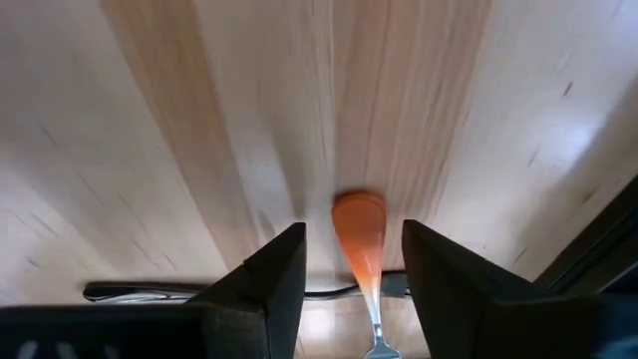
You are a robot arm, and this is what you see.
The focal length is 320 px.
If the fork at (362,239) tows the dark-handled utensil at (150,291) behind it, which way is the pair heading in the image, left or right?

right

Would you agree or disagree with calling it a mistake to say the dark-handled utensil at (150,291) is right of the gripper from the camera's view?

agree

